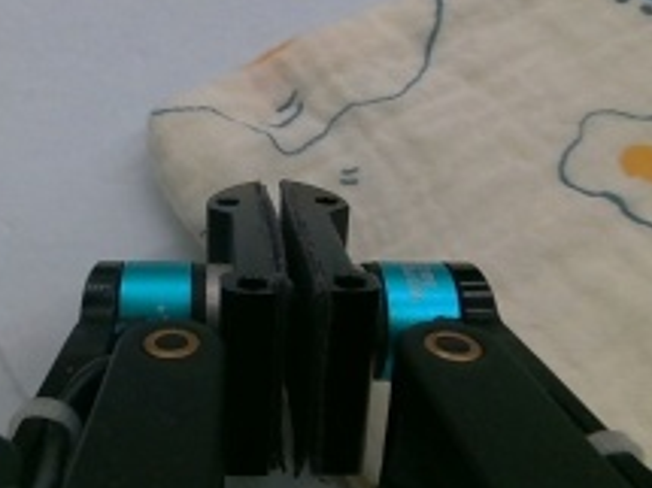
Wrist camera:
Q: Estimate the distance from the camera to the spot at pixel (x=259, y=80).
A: 136 mm
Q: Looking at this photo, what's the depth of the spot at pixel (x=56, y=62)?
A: 134 mm
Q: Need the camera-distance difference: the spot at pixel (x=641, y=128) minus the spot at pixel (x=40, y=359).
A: 37 mm
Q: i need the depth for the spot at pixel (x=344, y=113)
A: 128 mm
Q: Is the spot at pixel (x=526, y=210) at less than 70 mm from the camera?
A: no
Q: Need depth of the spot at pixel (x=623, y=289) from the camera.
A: 123 mm
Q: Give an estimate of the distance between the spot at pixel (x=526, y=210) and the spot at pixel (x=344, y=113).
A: 38 mm
